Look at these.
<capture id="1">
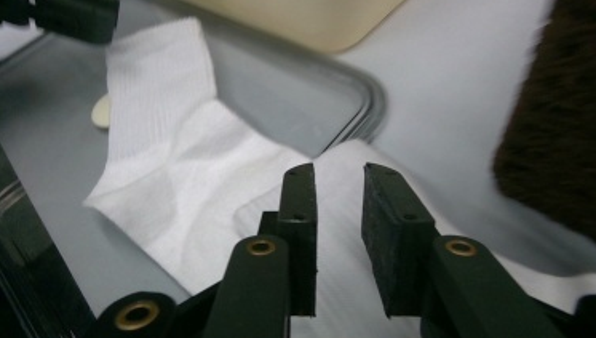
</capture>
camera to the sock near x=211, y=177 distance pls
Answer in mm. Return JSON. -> {"answer_mm": 178}
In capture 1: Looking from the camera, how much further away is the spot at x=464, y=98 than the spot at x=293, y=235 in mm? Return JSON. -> {"answer_mm": 105}
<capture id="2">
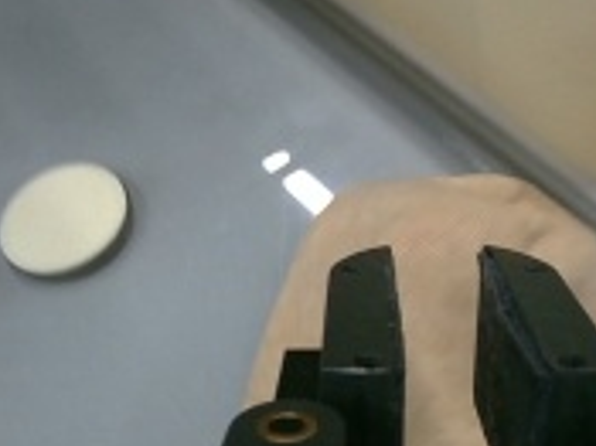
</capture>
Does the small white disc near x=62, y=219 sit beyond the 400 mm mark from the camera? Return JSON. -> {"answer": false}
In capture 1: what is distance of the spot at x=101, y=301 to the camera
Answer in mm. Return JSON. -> {"answer_mm": 158}
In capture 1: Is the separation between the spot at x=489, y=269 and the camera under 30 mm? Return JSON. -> {"answer": false}
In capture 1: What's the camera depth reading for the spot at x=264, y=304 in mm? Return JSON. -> {"answer_mm": 55}
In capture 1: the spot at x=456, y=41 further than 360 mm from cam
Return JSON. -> {"answer": false}
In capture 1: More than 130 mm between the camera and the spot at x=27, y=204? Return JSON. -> {"answer": true}
